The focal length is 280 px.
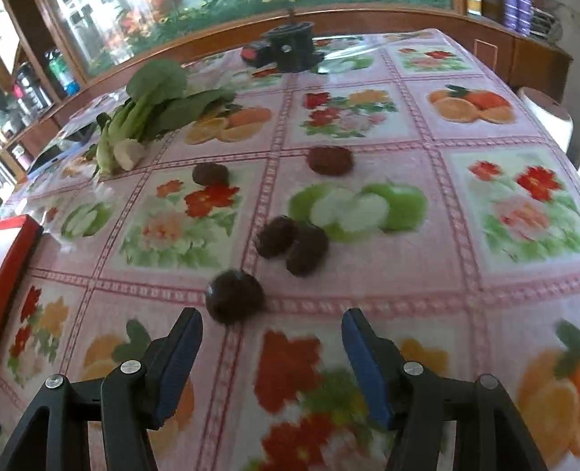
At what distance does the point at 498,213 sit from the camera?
0.135 meters

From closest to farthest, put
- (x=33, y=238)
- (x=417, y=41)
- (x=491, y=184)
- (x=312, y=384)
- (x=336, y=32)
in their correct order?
1. (x=312, y=384)
2. (x=491, y=184)
3. (x=33, y=238)
4. (x=417, y=41)
5. (x=336, y=32)

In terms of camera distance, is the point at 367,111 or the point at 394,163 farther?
the point at 367,111

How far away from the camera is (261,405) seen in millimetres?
108

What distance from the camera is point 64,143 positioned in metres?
0.361

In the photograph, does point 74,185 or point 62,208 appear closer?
point 62,208

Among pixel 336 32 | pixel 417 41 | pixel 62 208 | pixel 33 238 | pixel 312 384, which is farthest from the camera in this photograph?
pixel 336 32

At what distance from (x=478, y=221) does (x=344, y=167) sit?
9.3cm

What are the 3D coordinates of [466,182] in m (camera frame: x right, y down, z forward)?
(0.118, -0.036, 0.155)

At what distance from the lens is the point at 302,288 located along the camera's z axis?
0.462 ft

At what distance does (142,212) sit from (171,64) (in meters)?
0.238

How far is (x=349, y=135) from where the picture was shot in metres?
0.211

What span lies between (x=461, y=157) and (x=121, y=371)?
0.224m

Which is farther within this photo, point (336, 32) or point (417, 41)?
point (336, 32)

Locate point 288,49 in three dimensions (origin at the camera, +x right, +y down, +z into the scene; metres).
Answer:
(0.003, -0.234, 0.293)

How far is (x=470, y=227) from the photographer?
0.448ft

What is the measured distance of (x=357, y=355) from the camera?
88 millimetres

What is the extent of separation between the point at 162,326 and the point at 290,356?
0.247ft

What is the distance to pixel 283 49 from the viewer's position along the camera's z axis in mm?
297

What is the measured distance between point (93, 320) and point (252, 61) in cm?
38.2

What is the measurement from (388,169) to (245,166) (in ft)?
0.351

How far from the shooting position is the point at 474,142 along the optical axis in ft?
0.565

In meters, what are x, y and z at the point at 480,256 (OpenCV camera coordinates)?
(0.104, 0.011, 0.125)
